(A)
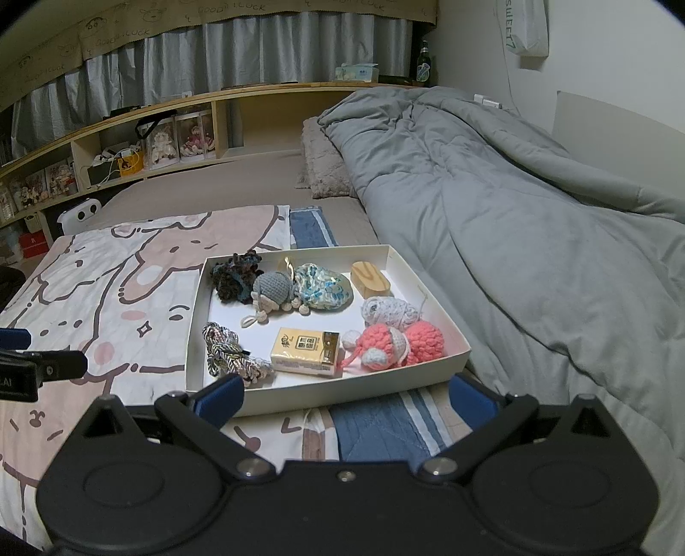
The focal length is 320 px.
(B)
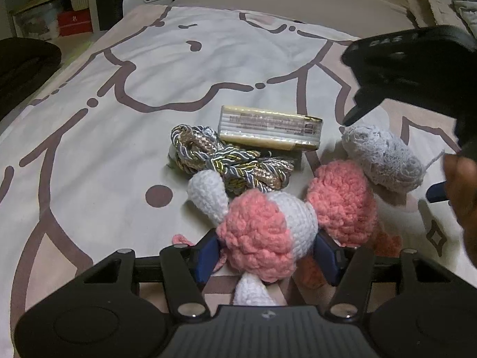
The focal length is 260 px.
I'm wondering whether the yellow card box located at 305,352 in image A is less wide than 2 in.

No

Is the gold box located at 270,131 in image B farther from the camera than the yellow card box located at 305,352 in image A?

No

